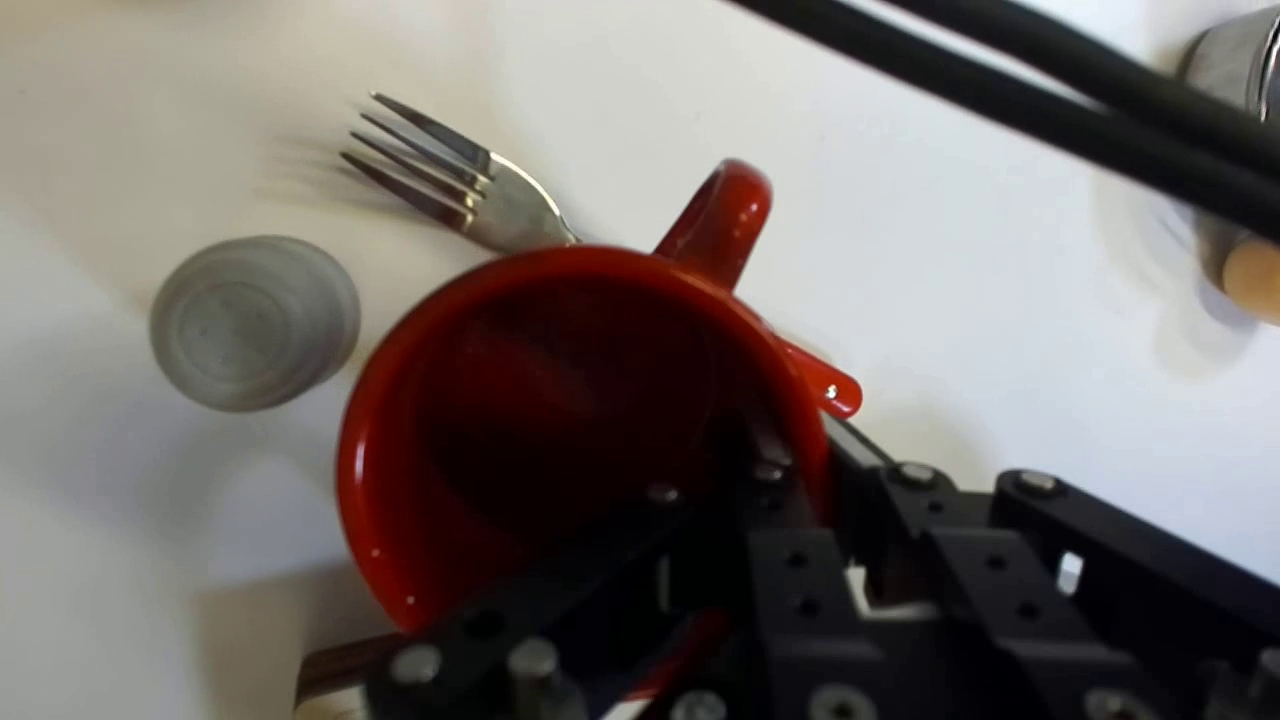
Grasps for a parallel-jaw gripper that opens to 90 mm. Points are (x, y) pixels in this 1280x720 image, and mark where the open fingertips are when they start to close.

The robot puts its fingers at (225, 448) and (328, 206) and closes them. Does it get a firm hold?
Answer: Yes

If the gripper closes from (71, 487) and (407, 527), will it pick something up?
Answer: No

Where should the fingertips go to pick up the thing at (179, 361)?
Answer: [[207, 202], [308, 431]]

